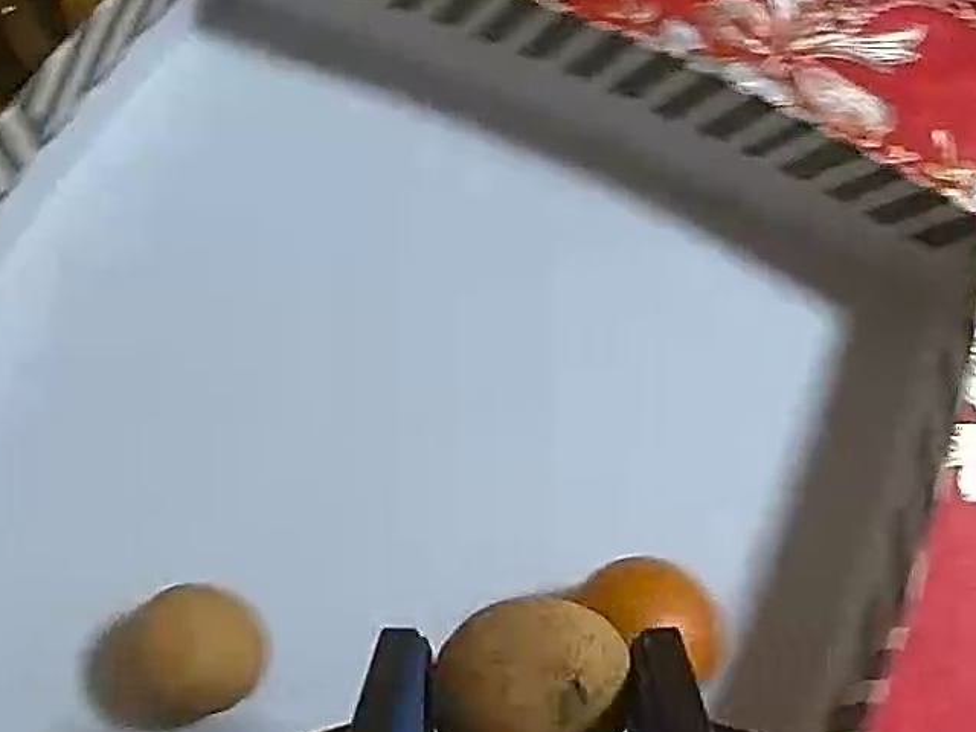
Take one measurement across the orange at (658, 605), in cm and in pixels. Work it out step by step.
Physical size ≈ 2.8 cm
Endpoints: (596, 570), (725, 643)
Size in the image = √((725 − 596)² + (643 − 570)²) = 148 px
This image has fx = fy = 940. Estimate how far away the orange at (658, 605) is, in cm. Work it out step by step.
Depth = focal length × physical size / size in the image = 940 × 2.8 / 148 = 17.8 cm
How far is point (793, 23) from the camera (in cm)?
27.1
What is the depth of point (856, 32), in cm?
27.3
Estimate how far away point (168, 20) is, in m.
0.226
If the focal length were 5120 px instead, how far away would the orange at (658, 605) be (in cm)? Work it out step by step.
Depth = focal length × physical size / size in the image = 5120 × 2.8 / 148 = 96.9 cm
